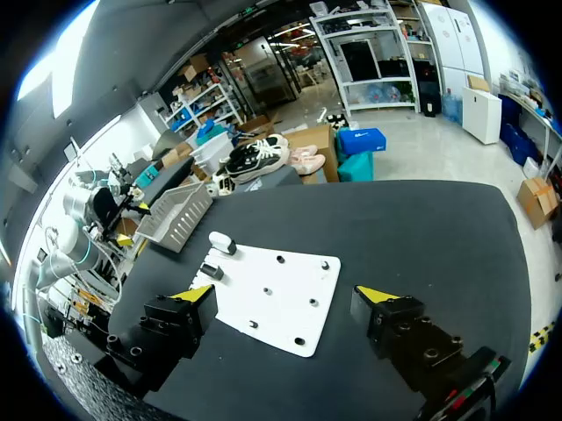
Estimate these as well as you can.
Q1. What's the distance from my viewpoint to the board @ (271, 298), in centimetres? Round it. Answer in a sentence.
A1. The distance from the camera to the board @ (271, 298) is 28 centimetres.

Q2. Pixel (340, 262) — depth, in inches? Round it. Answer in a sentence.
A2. The estimated depth of pixel (340, 262) from the camera is 11 inches.

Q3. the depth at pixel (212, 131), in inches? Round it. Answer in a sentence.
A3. Seen from the camera, pixel (212, 131) lies at a depth of 94 inches.

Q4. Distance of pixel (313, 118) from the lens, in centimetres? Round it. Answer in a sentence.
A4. The camera is separated from pixel (313, 118) by 277 centimetres.

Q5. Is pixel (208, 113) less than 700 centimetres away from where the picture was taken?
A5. Yes

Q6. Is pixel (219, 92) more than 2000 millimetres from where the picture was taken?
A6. Yes

